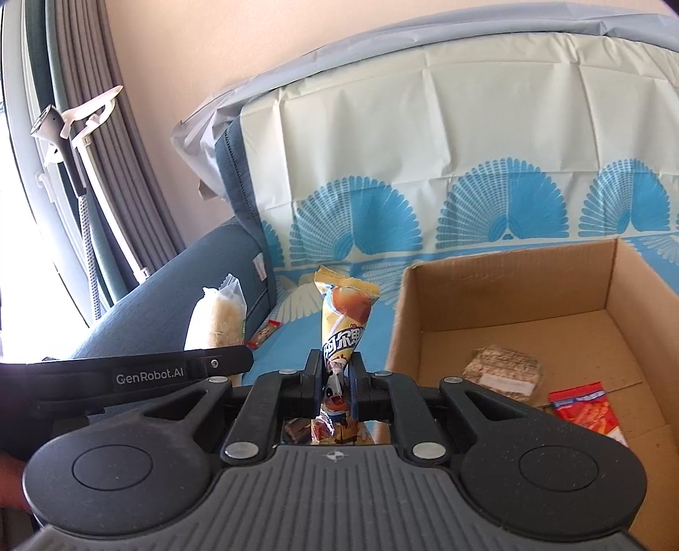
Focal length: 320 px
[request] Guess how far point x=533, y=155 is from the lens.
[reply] roughly 18.4 in
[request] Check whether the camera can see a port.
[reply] no
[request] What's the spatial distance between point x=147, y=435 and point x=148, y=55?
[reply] roughly 45.8 in
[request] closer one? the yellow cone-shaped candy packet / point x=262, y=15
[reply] the yellow cone-shaped candy packet
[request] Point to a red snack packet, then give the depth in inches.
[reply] x=587, y=406, 8.5 in
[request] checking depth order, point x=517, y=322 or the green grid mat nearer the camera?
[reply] not in the image
